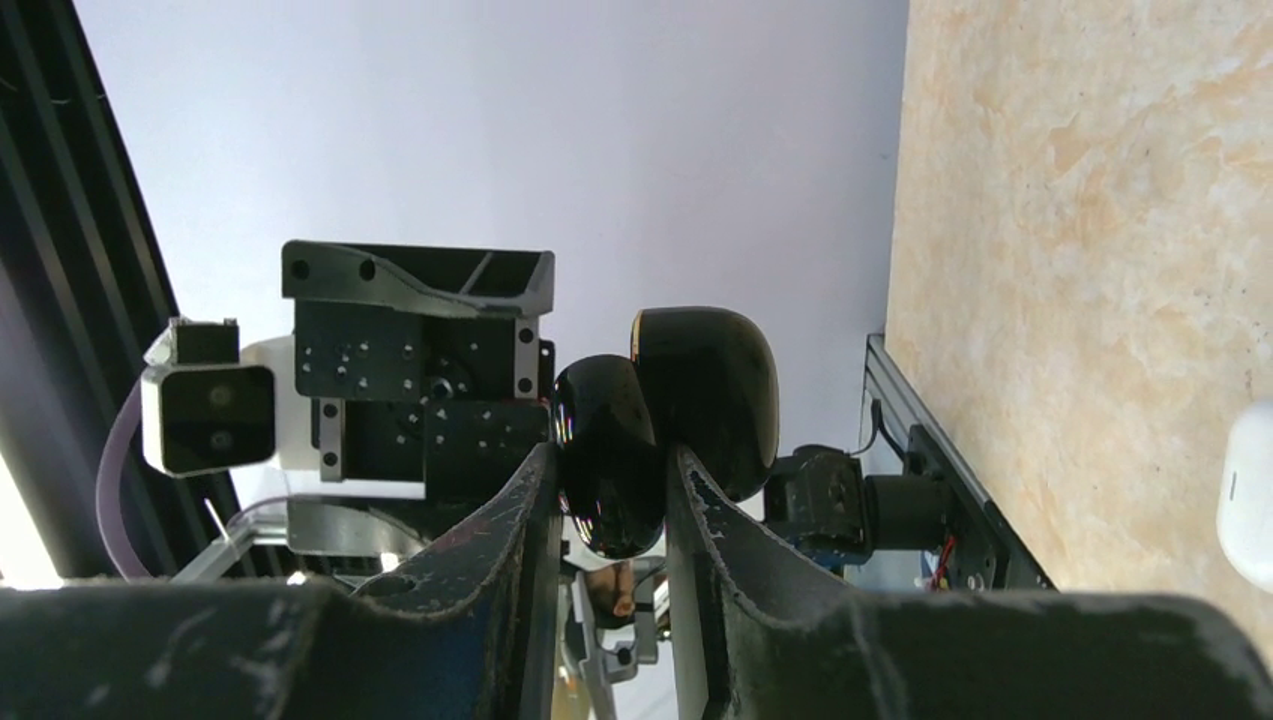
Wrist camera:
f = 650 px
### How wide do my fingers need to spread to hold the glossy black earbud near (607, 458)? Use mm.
20 millimeters

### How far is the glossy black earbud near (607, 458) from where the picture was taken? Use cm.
12.5 centimeters

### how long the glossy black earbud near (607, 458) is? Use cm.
4.2 centimeters

